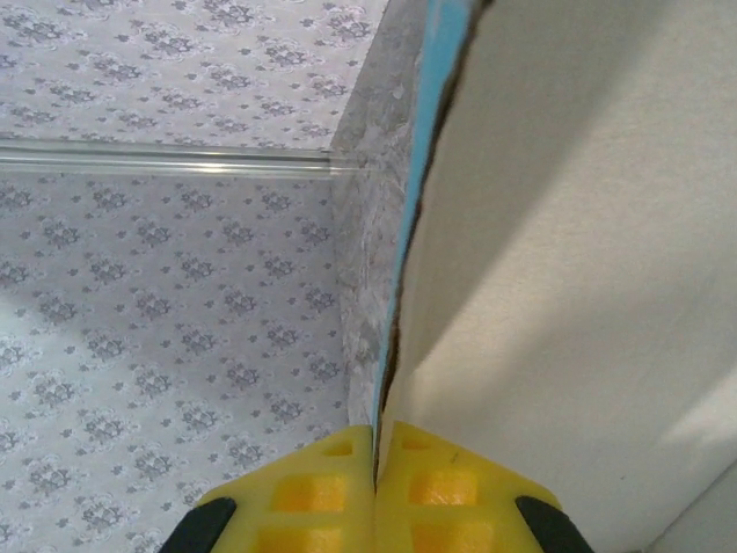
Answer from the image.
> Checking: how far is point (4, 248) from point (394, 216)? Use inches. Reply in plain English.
Best guess: 23.3 inches.
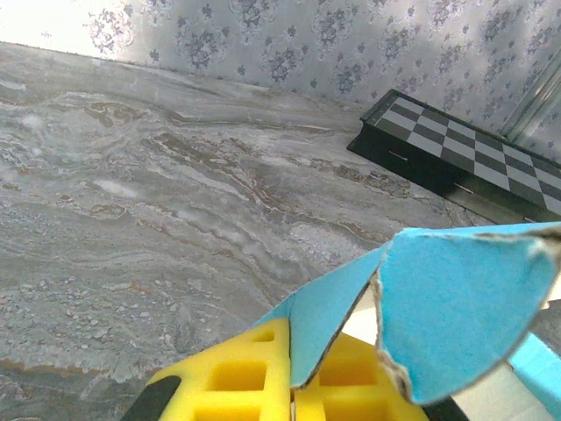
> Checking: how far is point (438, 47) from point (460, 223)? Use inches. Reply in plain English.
Best guess: 13.8 inches.
